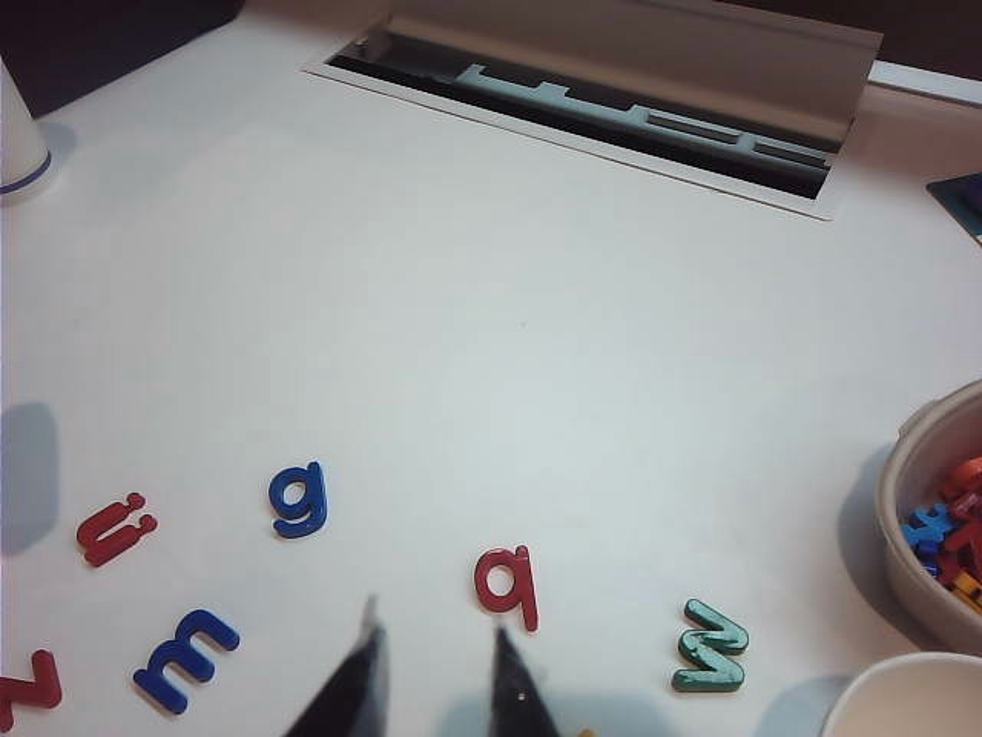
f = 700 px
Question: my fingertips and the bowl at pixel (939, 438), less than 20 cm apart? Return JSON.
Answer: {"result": false}

